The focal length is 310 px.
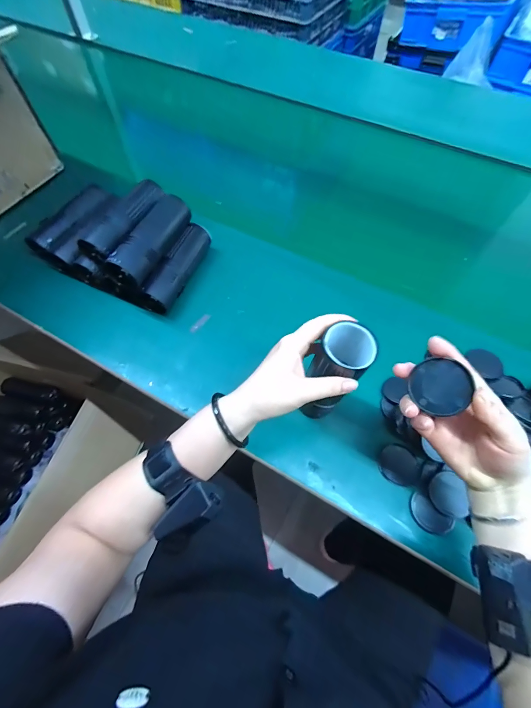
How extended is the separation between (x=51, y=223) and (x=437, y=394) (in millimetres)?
648

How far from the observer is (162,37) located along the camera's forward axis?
1141 mm

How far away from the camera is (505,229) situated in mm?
1813

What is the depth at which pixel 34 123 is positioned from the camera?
630mm

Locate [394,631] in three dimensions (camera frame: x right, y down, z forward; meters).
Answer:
(0.210, 0.450, 0.511)

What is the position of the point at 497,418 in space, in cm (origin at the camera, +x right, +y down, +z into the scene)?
(18.7, 5.2, 25.4)

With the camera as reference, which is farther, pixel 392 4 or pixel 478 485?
pixel 392 4

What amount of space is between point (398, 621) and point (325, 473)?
339 mm

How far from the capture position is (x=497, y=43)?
1343 mm

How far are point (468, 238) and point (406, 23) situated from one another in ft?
3.420

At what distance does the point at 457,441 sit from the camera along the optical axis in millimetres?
294

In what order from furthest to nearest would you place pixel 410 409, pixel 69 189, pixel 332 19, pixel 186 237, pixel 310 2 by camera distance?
pixel 332 19
pixel 310 2
pixel 69 189
pixel 186 237
pixel 410 409

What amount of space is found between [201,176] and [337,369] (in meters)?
1.724

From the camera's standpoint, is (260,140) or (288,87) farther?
(260,140)

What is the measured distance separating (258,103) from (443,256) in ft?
4.066

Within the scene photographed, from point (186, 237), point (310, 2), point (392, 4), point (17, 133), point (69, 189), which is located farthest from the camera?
point (392, 4)

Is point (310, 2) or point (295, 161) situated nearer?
point (310, 2)

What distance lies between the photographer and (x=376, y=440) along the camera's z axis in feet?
1.365

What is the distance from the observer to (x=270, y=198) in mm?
1845

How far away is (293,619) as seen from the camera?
0.293 m

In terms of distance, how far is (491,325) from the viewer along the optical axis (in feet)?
6.490

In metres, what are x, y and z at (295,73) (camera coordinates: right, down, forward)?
(0.124, -1.161, 1.305)

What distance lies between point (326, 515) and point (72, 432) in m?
0.770
